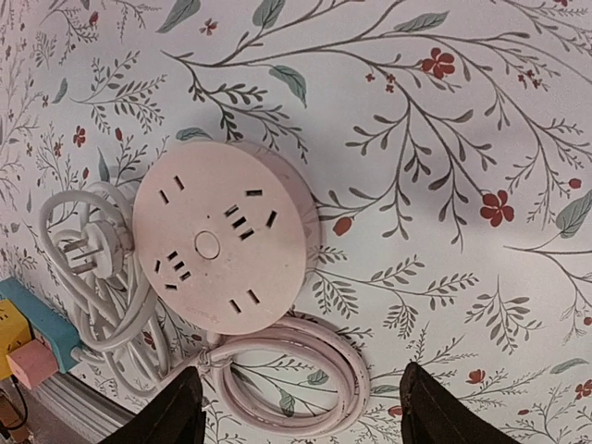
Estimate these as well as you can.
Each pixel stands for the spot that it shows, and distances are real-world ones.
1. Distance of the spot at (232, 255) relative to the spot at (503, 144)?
14.1 cm.
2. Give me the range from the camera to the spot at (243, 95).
15.7 cm.
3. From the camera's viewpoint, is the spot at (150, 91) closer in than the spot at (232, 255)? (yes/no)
No.
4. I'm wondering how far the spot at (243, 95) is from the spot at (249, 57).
2.1 cm.
